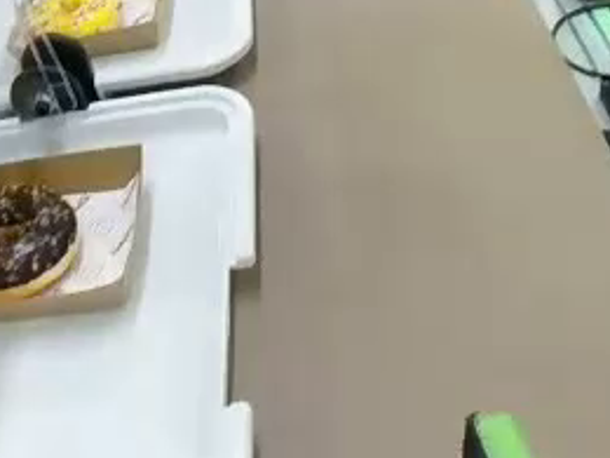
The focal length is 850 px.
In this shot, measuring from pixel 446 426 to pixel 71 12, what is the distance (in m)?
0.492

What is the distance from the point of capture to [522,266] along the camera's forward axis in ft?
1.647

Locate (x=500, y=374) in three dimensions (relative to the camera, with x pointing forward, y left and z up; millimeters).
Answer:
(453, -108, -78)

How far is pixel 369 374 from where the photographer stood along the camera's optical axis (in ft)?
1.518

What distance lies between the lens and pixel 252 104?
64.1 centimetres

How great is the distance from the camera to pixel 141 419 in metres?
0.449

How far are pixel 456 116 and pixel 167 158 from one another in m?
0.209

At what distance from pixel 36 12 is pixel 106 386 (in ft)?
1.324

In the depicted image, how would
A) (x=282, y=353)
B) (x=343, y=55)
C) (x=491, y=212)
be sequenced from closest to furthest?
(x=282, y=353) < (x=491, y=212) < (x=343, y=55)

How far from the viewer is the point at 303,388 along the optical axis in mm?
460

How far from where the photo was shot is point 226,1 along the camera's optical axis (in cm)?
73.1

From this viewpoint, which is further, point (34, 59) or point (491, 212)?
point (34, 59)

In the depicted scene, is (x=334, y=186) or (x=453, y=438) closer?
(x=453, y=438)

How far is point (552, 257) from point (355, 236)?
12.4 cm

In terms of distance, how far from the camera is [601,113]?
0.792 metres

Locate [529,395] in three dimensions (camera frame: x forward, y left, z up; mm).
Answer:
(441, -122, -88)

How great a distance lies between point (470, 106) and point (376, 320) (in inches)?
7.97

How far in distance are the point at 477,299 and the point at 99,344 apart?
22.2cm

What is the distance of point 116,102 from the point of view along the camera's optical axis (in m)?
0.623

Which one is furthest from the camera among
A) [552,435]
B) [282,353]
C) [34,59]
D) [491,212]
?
[34,59]

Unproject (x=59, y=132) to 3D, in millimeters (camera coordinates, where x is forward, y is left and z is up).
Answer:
(609, 181, 72)

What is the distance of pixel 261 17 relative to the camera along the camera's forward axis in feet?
2.383

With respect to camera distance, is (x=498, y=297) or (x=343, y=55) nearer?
(x=498, y=297)
